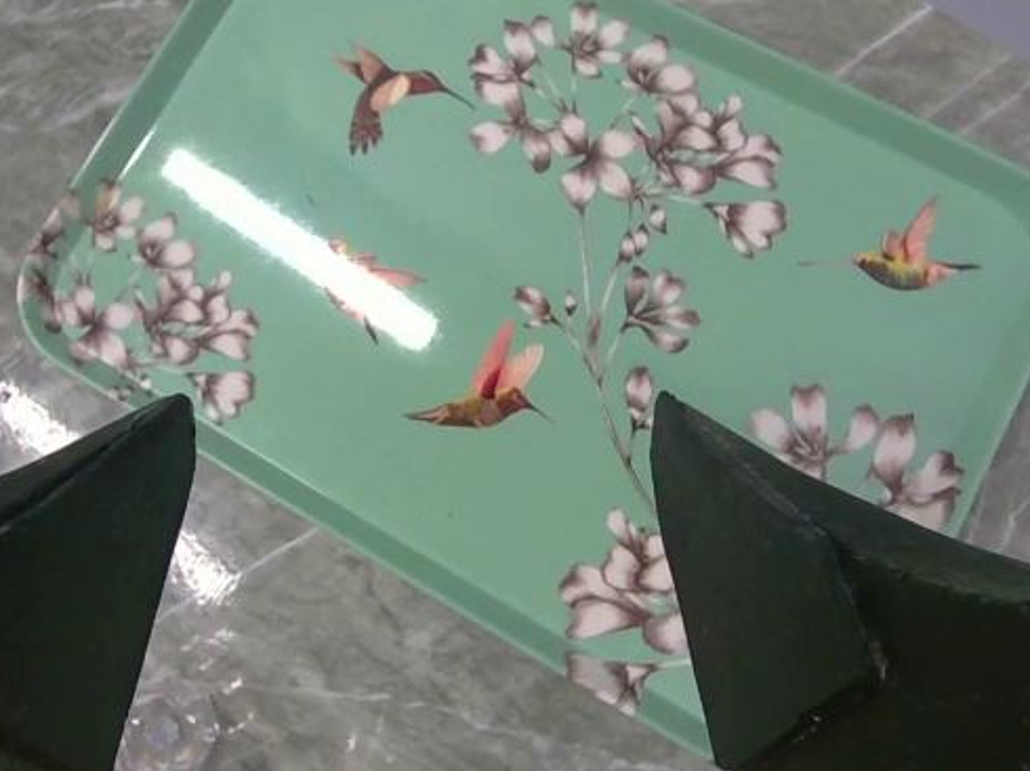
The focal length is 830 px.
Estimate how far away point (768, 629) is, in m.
0.093
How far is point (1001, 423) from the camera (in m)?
0.365
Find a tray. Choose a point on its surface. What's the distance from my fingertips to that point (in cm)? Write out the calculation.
Where the fingertips would meet: pixel (416, 417), depth ≈ 14.9 cm
Tray: pixel (301, 240), depth ≈ 42.1 cm
Ahead = object depth - fingertip depth = 42.1 - 14.9 = 27.2 cm
Right of the fingertips ≈ -6.8 cm
Down from the fingertips ≈ -5.6 cm
Straight-line distance = √(ahead² + right² + down²) = √(27.2² + (-6.8)² + (-5.6)²) = 28.6 cm
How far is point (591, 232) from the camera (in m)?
0.409
